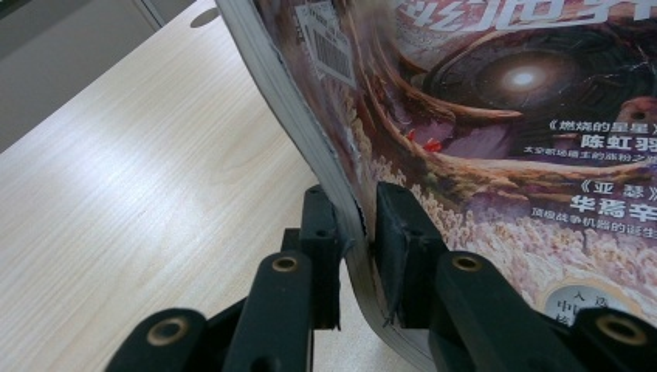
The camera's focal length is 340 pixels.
Operator: Which is farther from the spot the photo was taken from, pixel (28,148) or pixel (541,303)? Use a full sentence.
Robot: Ranking pixel (28,148) and pixel (541,303) by depth, the farther comes out as pixel (28,148).
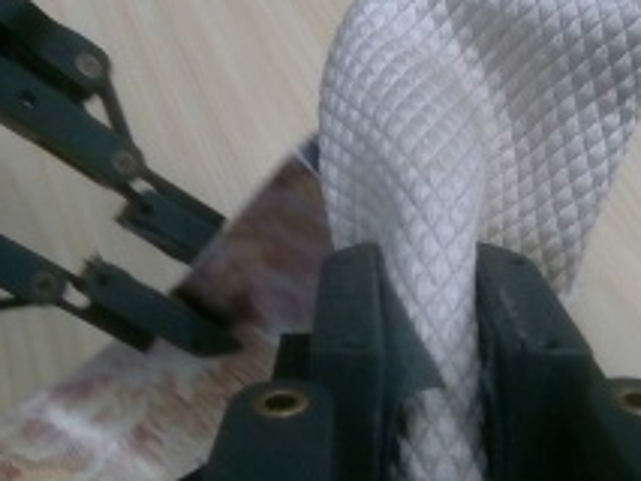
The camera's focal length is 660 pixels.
Operator: Which is farther from the spot the photo was taken from, pixel (440,151) or pixel (290,238)? Use a full sentence.
Robot: Ranking pixel (440,151) and pixel (290,238) by depth, the farther comes out as pixel (290,238).
